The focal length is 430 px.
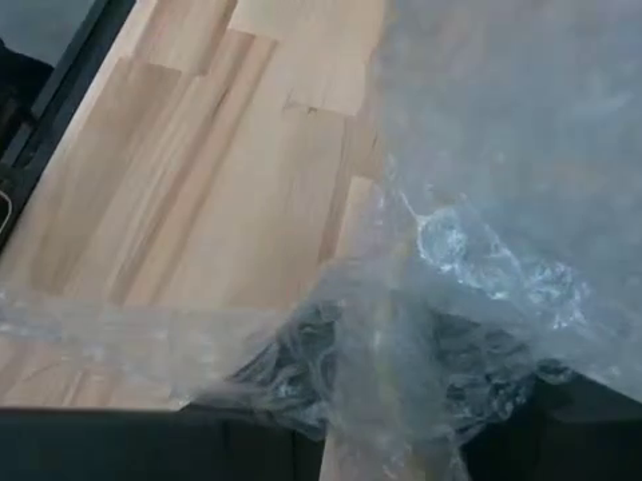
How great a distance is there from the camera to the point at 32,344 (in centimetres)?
17.9

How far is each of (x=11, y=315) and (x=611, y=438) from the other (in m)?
0.210

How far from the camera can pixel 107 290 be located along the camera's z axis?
189 millimetres

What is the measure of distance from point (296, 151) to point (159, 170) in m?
0.068

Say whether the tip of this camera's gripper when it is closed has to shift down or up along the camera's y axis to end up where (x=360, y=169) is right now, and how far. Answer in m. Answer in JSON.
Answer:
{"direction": "up", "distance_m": 0.057}

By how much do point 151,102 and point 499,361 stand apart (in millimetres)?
217

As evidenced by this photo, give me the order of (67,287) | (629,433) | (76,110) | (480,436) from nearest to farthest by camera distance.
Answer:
(629,433) → (480,436) → (67,287) → (76,110)

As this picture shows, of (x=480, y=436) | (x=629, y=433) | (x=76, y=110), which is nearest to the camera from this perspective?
(x=629, y=433)

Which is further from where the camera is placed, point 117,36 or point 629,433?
point 117,36

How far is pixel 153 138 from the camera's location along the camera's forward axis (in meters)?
0.220

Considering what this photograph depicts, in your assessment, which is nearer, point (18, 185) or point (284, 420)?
point (284, 420)

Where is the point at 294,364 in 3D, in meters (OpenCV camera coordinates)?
(-0.004, 0.020, 0.070)

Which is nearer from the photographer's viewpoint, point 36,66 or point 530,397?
point 530,397

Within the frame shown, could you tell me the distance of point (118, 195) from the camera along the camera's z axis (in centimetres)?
20.7

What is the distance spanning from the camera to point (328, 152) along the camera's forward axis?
0.227 m

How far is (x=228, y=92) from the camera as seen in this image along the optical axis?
236mm

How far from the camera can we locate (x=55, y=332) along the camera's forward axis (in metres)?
0.181

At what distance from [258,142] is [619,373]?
0.207m

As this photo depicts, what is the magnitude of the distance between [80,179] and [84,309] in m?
0.063

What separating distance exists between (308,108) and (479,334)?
18.3 cm

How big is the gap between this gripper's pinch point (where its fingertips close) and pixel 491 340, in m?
0.033

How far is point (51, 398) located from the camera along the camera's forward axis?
0.172m

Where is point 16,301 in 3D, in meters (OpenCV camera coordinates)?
(-0.126, 0.025, 0.184)

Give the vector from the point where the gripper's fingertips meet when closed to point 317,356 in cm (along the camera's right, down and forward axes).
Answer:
(-1.7, 0.1, -3.4)

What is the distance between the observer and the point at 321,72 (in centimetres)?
24.7

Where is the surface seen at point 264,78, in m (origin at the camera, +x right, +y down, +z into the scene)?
(-0.031, -0.090, 0.242)

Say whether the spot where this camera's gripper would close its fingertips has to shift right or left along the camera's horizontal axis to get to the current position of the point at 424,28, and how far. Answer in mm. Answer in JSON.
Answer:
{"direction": "right", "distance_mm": 50}
